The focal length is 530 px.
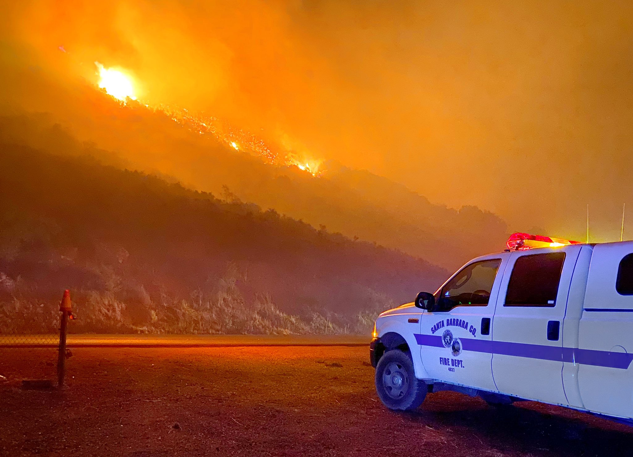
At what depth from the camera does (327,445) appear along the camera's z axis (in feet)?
17.8

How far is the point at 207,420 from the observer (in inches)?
246

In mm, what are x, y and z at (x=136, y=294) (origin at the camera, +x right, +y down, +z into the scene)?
(-7200, 2639, 21031)

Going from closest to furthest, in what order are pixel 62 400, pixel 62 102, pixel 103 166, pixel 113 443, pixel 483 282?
pixel 113 443
pixel 62 400
pixel 483 282
pixel 103 166
pixel 62 102

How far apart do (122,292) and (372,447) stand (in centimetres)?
1754

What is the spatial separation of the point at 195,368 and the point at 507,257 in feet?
20.5

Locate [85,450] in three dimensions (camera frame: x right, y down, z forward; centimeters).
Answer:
(-220, 212, 502)

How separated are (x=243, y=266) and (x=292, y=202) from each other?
24.2 metres

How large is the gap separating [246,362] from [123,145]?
37.4 m

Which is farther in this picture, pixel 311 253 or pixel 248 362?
pixel 311 253

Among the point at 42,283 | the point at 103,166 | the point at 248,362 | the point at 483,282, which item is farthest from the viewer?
the point at 103,166

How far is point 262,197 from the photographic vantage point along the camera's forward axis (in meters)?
48.0

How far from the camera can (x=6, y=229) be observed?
74.5 feet

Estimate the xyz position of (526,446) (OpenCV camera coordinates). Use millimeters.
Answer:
(2242, 2324, 5613)

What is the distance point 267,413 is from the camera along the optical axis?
666 centimetres

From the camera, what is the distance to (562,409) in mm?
7574

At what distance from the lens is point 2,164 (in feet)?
94.3

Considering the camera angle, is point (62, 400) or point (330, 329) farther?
point (330, 329)

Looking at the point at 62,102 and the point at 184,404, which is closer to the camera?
the point at 184,404

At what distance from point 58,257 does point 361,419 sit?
19.0 meters

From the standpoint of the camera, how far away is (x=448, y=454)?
17.0 feet

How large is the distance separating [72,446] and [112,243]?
2047 centimetres

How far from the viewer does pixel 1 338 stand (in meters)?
13.4
